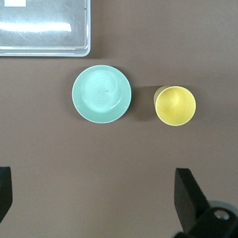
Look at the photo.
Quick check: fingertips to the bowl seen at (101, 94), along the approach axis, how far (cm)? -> roughly 43.6 centimetres
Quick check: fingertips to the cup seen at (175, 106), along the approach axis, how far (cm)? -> roughly 39.9 centimetres
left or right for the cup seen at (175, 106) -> right
